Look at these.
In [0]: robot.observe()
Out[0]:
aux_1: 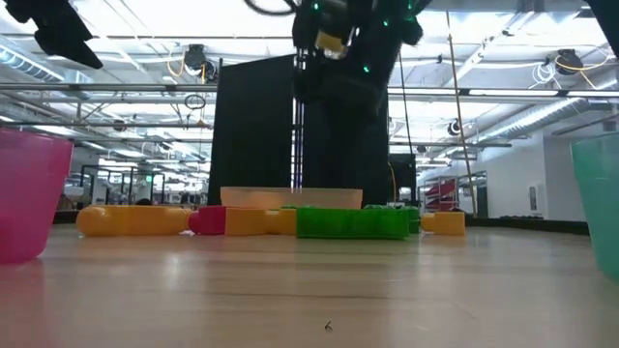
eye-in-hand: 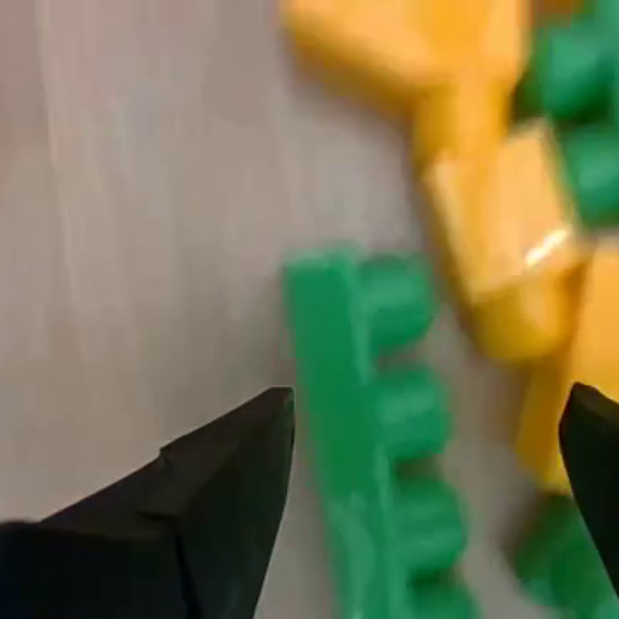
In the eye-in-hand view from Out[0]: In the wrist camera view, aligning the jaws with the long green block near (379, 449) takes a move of 11 mm left and 34 mm down.
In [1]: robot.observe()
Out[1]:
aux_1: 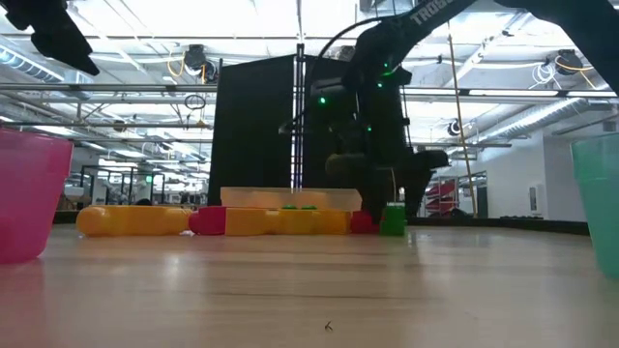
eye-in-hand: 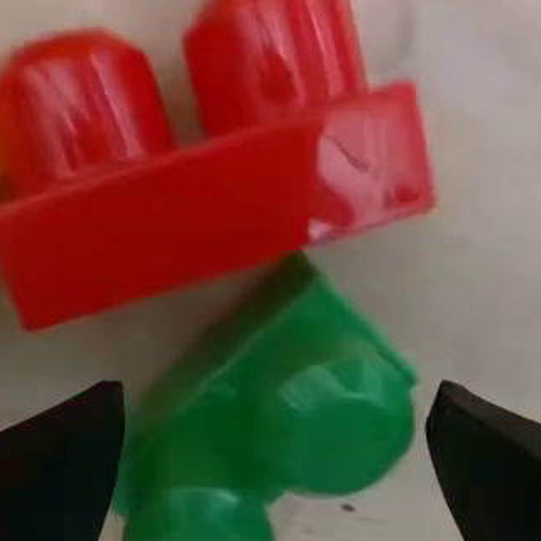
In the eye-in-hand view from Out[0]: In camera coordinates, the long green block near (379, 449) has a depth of 153 mm.
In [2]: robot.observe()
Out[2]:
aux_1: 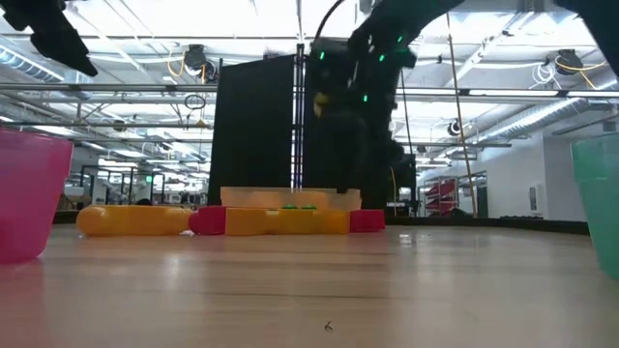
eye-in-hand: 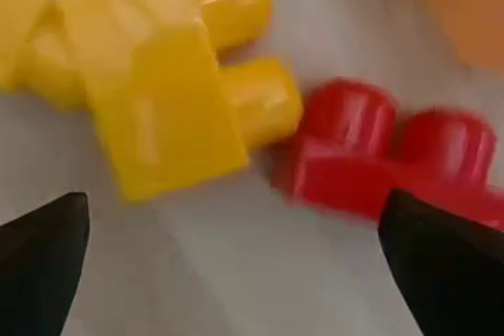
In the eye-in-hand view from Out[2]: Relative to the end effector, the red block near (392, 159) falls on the right.
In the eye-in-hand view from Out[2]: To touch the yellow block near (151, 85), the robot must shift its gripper 23 mm left, 20 mm up and 35 mm forward.
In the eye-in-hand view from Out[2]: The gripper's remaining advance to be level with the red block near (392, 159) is 37 mm.
